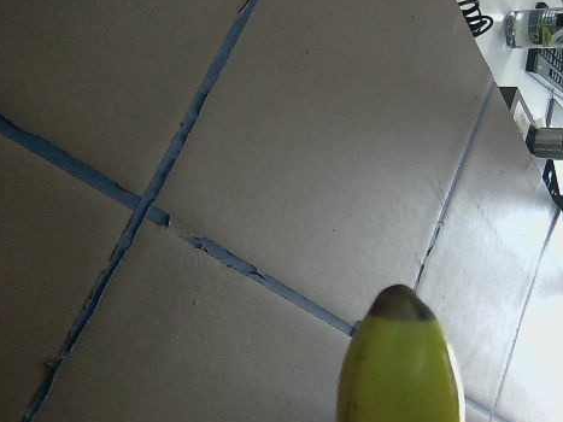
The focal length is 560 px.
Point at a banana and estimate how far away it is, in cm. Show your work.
Pixel: (402, 403)
Endpoints: (339, 382), (458, 382)
Size in the image = 458 - 339 = 119 px
Physical size ≈ 3.2 cm
Depth = focal length · physical size / size in the image = 560 · 3.2 / 119 = 15.1 cm
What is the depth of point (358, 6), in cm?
52.0
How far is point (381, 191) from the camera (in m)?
0.590
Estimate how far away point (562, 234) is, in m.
1.104
